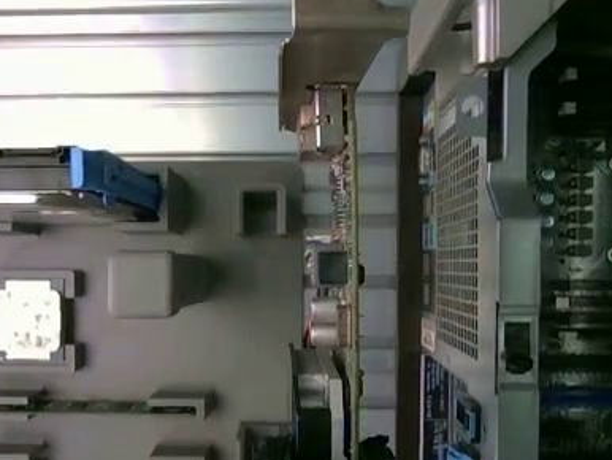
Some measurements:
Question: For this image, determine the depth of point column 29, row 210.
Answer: 29.8 cm

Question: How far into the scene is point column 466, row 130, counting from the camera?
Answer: 25.9 cm

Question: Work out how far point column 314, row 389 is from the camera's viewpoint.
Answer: 14.5 cm

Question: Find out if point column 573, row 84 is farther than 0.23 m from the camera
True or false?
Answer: true

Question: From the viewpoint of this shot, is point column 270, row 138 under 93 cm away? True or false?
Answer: true

